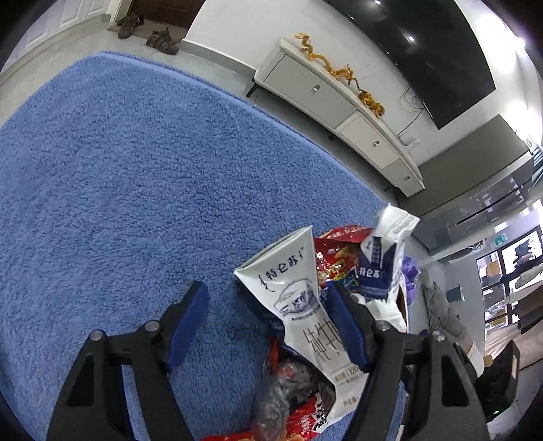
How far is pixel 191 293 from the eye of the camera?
94mm

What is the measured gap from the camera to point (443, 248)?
2071mm

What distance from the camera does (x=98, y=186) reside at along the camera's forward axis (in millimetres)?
105

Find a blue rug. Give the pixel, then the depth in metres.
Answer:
(118,163), 0.118 metres

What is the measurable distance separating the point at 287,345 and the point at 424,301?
2233mm

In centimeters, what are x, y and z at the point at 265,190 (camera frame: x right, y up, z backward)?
(-0.3, 3.5, -19.0)

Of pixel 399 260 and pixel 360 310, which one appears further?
pixel 399 260

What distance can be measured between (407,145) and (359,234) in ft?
6.765

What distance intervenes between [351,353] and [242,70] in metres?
1.644

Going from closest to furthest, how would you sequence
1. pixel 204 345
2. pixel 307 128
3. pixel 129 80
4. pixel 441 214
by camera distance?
pixel 204 345 → pixel 129 80 → pixel 307 128 → pixel 441 214

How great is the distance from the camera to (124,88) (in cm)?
13.5

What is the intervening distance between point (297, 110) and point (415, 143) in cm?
120.6

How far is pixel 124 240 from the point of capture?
0.351 feet

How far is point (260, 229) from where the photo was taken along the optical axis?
0.171 metres

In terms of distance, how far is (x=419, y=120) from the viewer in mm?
1305

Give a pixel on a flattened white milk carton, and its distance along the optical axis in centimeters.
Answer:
(292, 281), 11.4 centimeters

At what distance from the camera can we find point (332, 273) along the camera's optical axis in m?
0.146

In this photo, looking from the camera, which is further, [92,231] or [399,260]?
[399,260]

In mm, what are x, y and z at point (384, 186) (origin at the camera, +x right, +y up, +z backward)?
(1146, 420, -1811)
